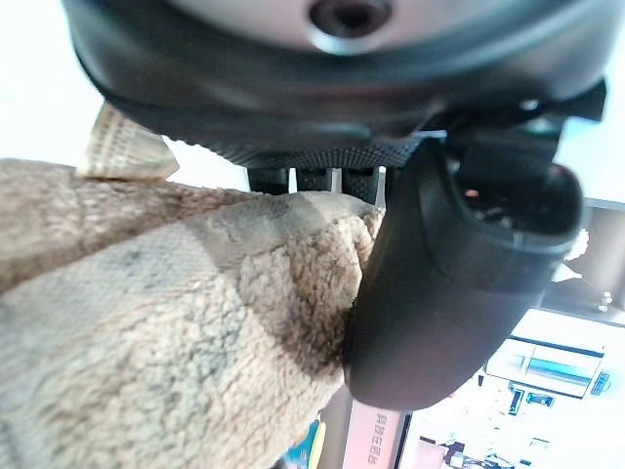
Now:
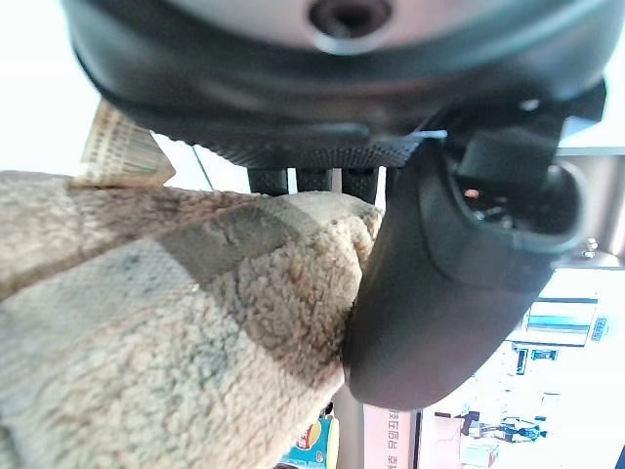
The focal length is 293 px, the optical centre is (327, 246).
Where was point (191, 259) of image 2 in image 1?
moved
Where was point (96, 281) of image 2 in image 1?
moved
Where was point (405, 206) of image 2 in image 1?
on the gripper
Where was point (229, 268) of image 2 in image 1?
moved
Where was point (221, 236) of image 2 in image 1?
moved
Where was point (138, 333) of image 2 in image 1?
moved
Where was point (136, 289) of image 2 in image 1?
moved
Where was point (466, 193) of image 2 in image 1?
on the gripper
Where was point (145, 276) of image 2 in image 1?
moved
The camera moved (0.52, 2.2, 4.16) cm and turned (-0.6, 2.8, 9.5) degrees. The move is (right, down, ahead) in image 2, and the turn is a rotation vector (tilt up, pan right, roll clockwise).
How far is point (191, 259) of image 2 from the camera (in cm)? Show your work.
In image 1: it moved, so can't triangulate
Depth ≈ 6.9 cm
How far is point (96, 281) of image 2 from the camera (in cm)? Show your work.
In image 1: it moved, so can't triangulate
Depth ≈ 6.1 cm
